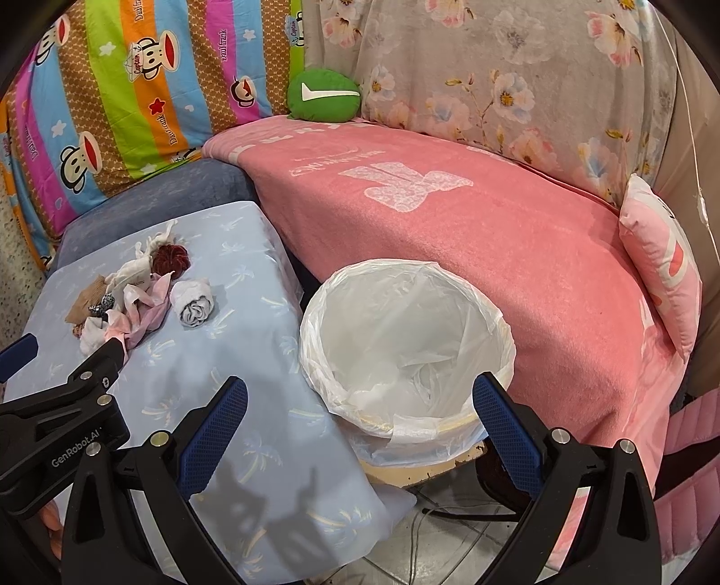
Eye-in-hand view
the surface at (227, 129) depth (from camera) (metres):
0.926
range to the surface at (324, 83) (metres):
0.984
the surface at (407, 152) vs the surface at (399, 368) farther:
surface at (407, 152)
